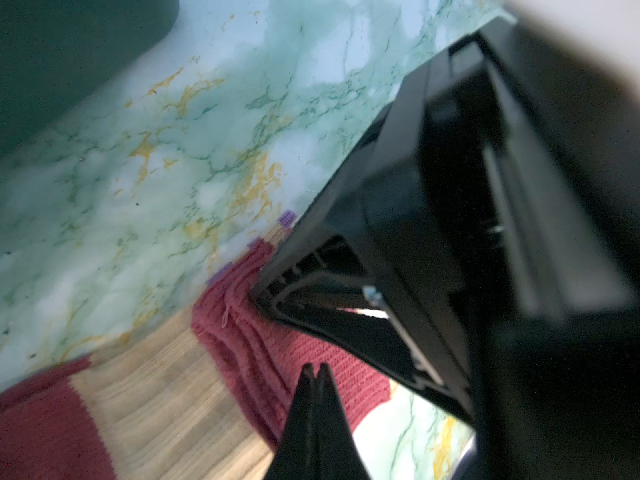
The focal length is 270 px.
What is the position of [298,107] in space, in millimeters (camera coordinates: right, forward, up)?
(-11, 131, 63)

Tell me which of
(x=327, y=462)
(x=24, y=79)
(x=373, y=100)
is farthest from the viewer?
(x=373, y=100)

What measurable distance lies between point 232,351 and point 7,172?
10.3 centimetres

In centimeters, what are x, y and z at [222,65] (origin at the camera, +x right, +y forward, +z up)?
(-4.5, 11.9, 7.6)

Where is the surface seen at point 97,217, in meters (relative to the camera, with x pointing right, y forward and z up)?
(-0.088, 0.103, 0.008)

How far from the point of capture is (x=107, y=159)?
0.104 m

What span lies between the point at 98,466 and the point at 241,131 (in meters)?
0.130

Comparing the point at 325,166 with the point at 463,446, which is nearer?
the point at 325,166

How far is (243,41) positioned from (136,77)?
5.0 centimetres

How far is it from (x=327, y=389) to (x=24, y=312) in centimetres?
11.1

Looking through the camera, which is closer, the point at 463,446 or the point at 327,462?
the point at 327,462

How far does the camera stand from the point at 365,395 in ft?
0.399

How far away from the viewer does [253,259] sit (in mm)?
117

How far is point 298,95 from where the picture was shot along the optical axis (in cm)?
13.1

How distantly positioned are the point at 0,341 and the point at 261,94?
13.3 centimetres

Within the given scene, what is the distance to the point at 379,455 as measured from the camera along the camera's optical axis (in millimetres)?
145

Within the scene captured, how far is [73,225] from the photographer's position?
0.329 feet

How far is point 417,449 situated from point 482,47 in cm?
17.5

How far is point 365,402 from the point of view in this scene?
121mm

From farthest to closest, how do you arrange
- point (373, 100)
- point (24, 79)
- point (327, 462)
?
point (373, 100), point (24, 79), point (327, 462)

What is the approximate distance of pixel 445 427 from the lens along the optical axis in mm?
160

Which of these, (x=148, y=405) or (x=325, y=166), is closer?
(x=148, y=405)

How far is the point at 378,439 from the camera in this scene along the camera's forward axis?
14.5 cm
